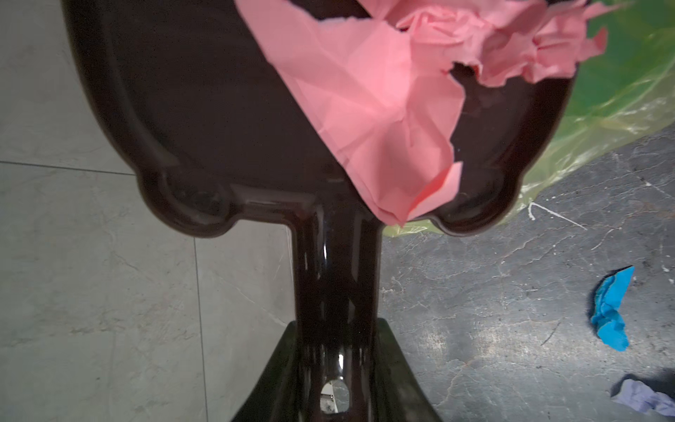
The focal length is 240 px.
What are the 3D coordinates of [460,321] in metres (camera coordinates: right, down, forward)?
(0.186, 0.172, 0.357)

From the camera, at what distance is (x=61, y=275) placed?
21.6 centimetres

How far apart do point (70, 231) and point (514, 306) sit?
1.726ft

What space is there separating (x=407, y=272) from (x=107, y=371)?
1.245 ft

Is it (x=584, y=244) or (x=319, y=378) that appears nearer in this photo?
(x=319, y=378)

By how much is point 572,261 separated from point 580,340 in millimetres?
95

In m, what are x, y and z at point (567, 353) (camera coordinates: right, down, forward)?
(0.300, 0.187, 0.308)

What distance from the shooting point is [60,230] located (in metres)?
0.22

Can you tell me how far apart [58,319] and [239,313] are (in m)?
0.21

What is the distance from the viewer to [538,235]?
0.32 m

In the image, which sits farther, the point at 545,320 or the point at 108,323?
the point at 545,320

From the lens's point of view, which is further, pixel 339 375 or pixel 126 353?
pixel 126 353

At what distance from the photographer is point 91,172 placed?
245 mm

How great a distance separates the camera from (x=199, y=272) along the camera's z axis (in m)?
0.33

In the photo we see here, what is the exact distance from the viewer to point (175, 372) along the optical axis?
289 millimetres

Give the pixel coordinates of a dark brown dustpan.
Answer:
(219, 109)

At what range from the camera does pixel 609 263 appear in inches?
11.53

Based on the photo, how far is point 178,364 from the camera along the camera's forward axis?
0.29 metres
